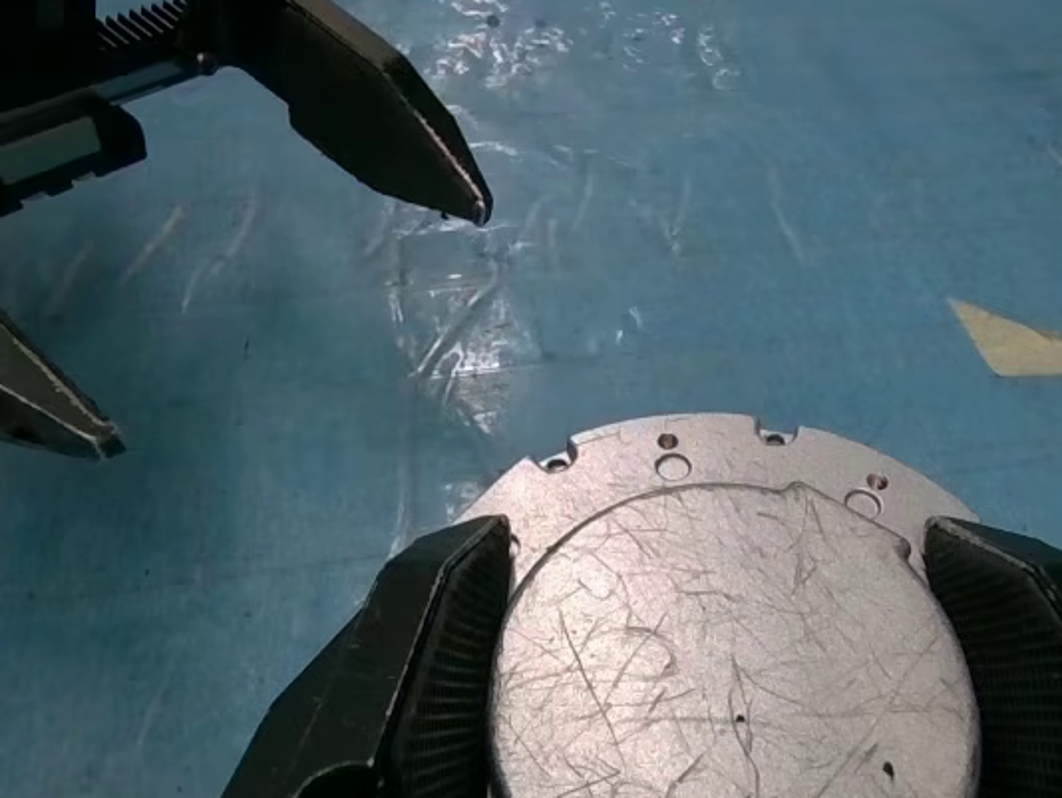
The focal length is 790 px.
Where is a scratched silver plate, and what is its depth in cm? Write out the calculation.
Position in the image: (736, 715)
Endpoints: (498, 679), (965, 672)
Span in pixels = sqrt((965 - 498)^2 + (679 - 672)^2) = 467 px
Physical span ≈ 5.1 cm
Distance = focal length * physical span / span in pixels = 790 * 5.1 / 467 = 8.6 cm
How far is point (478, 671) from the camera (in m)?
0.083
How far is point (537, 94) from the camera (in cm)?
25.4
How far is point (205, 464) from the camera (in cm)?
15.9
